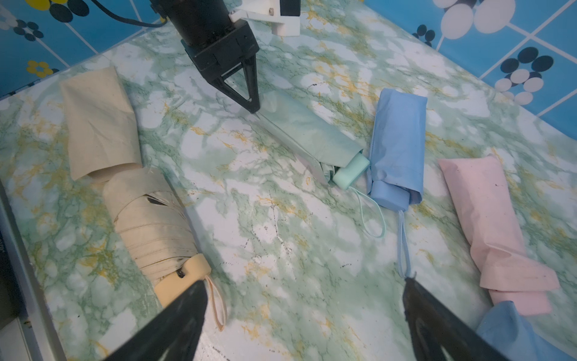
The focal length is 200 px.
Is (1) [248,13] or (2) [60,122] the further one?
(2) [60,122]

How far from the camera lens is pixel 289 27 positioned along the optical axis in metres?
0.25

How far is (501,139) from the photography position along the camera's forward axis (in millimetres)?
351

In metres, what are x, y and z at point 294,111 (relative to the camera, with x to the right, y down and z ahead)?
(-0.007, -0.087, 0.289)

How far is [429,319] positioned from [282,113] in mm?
263

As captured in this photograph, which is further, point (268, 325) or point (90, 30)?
point (90, 30)

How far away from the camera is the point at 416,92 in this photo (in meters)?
0.38

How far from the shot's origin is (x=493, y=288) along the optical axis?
9.22 inches

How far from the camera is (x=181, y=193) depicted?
28.1 cm

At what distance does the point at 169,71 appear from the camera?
36.5 cm

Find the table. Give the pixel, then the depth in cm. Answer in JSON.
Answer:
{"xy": [281, 238], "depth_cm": 26.6}

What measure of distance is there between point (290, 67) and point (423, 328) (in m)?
0.41

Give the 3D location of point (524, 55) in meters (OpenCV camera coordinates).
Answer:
(0.403, -0.203, 0.360)

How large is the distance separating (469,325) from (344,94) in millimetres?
353

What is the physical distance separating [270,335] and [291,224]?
0.12 m

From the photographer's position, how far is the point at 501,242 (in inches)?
9.47

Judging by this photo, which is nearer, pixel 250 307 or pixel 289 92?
pixel 250 307

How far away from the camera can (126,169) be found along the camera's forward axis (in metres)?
0.28
